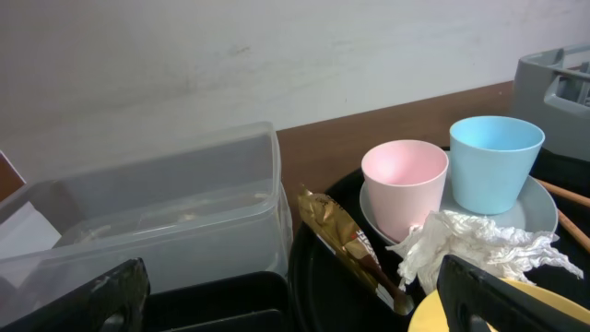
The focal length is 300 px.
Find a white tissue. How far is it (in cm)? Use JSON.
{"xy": [507, 250], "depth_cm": 21.8}
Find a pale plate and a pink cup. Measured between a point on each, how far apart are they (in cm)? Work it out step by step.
Pale plate: pixel (531, 216), depth ~ 29.3 cm
Pink cup: pixel (404, 165), depth ~ 30.5 cm
Gap in the image plane ~ 13.3 cm
Depth gap = 30.5 - 29.3 = 1.2 cm
Distance = sqrt(gap in the image plane**2 + depth gap**2) = sqrt(13.3**2 + 1.2**2) = 13.4 cm
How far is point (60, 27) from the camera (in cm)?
50.3
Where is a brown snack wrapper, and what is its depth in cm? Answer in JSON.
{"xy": [326, 218], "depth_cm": 31.0}
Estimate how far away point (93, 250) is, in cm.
23.7
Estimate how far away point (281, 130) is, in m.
0.627
